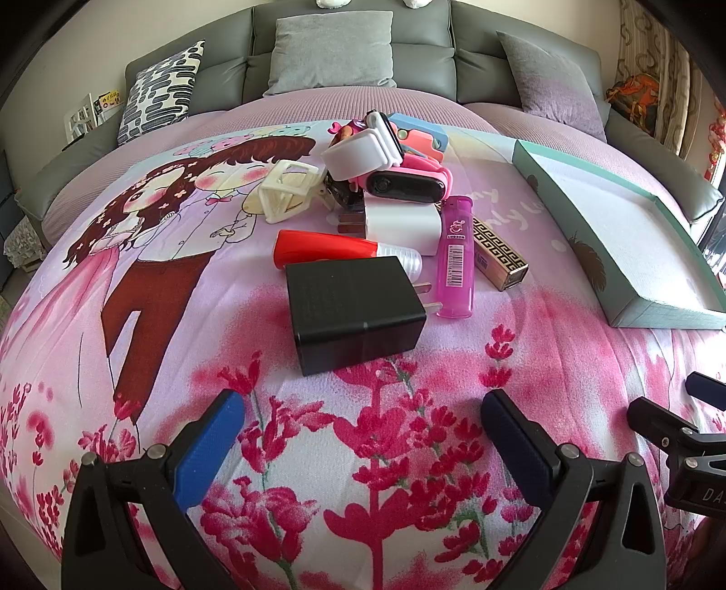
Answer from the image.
[INFO] the black charger at (354, 309) est. width: 5.0 cm
[INFO] the printed bedspread at (363, 408) z-depth: 10.3 cm
